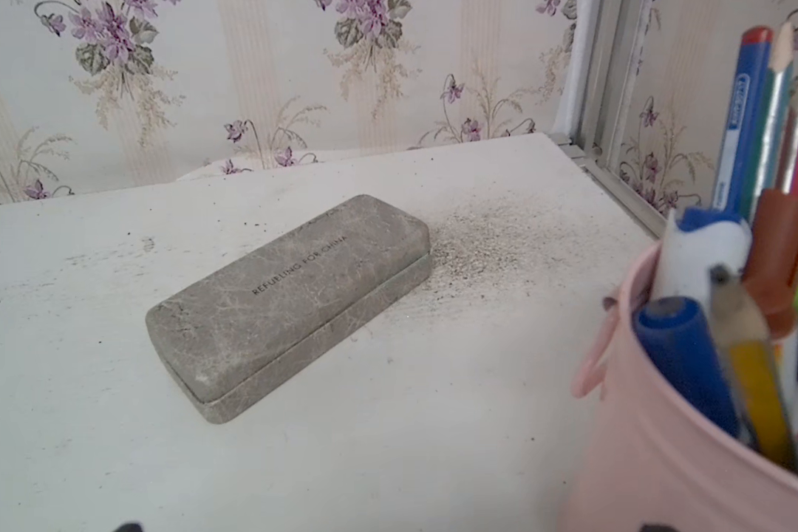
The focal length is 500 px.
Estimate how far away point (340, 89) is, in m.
0.49
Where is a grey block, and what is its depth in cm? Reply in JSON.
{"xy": [263, 315], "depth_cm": 26.2}
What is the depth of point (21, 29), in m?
0.42
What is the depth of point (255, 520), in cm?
21.1
